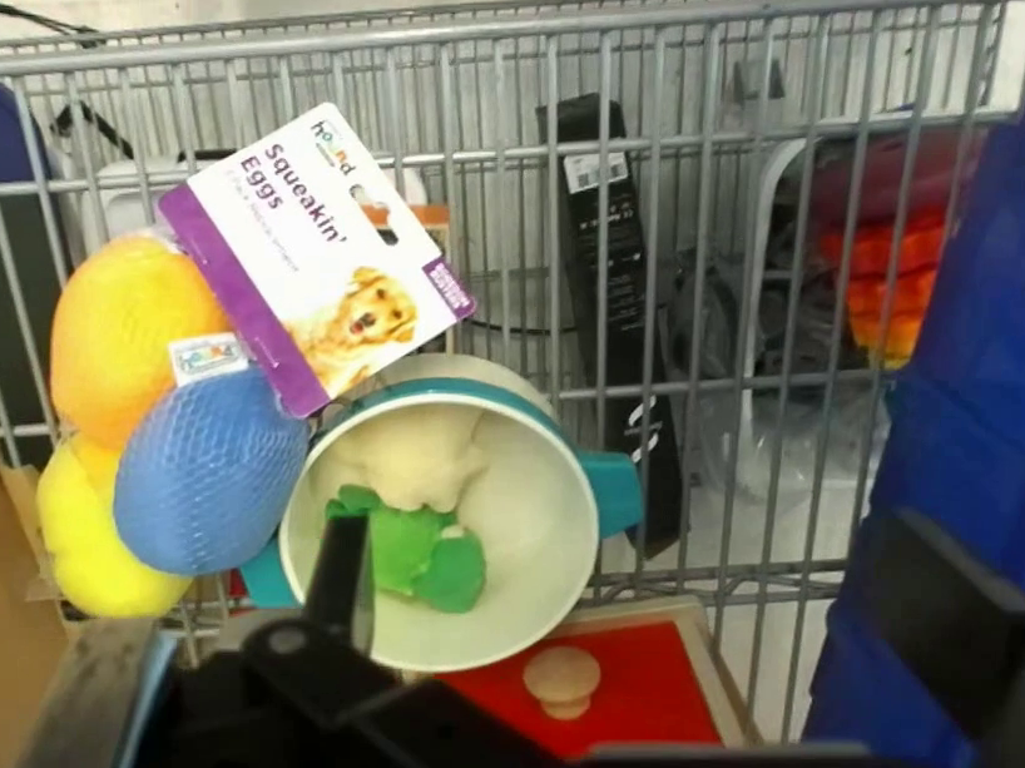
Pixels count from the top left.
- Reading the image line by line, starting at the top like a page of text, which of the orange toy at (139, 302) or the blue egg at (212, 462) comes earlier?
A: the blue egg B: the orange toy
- B: the orange toy
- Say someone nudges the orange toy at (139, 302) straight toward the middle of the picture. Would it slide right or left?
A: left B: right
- B: right
